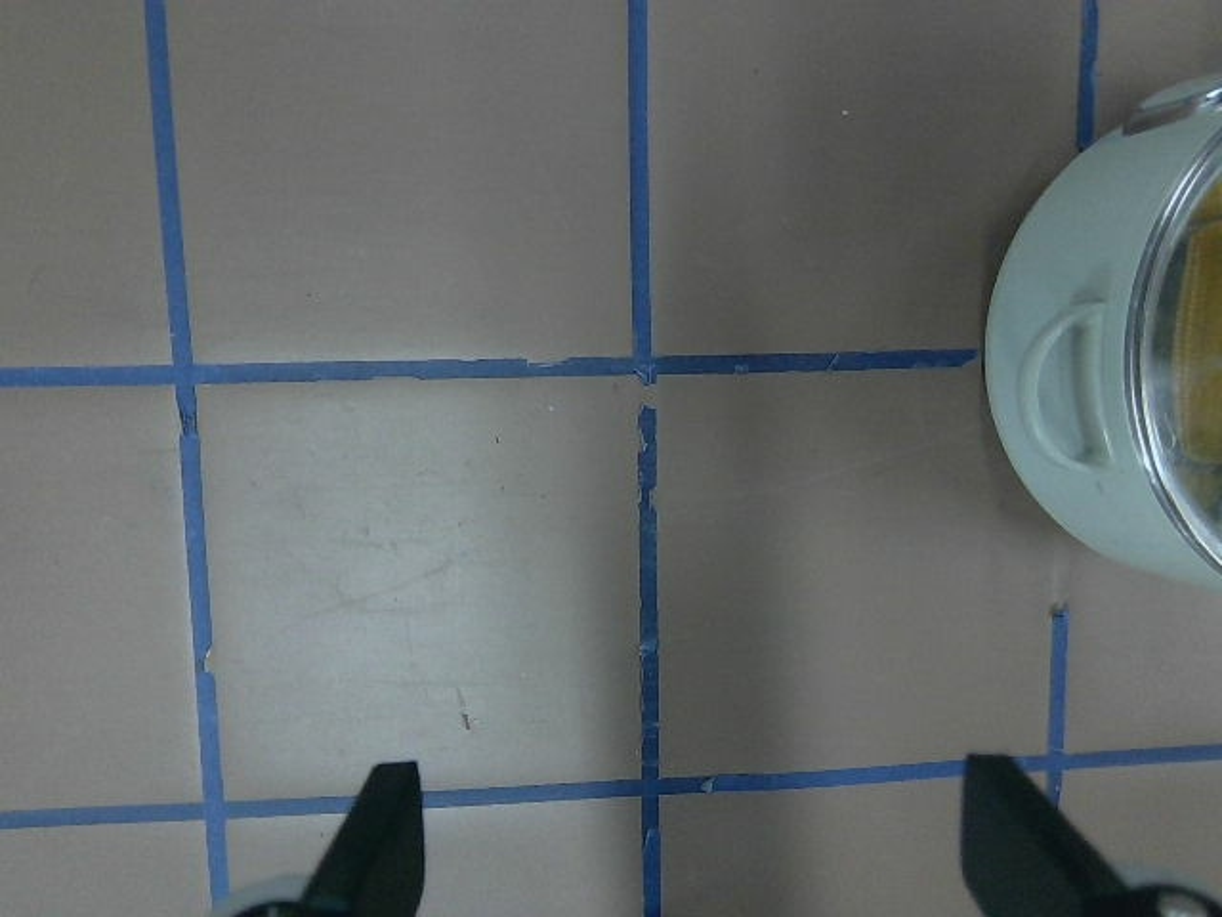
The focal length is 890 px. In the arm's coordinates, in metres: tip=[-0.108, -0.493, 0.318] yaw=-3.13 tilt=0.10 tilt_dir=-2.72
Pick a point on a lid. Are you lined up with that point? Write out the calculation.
Lid: at (1177, 316)
Spot straight below the gripper: (591, 525)
Gap right in the picture ≈ 0.235 m
Gap up in the picture ≈ 0.098 m
Picture right, in the arm's axes = (cos(yaw), sin(yaw)) = (cos(-3.13), sin(-3.13)) = (-1.000, -0.012)
Picture up, in the arm's axes = (-sin(yaw), cos(yaw)) = (0.012, -1.000)
Move = gap right × picture right + gap up × picture up = 0.235 × (-1.000, -0.012) + 0.098 × (0.012, -1.000) = (-0.234, -0.101) m
New position = tip + move = (-0.108, -0.493) + (-0.234, -0.101) = (-0.342, -0.594) m
Distance to move = √((-0.234)² + (-0.101)²) = 0.255 m
Lined up (within 0.02 m)? 0.255 ≥ 0.02, so no
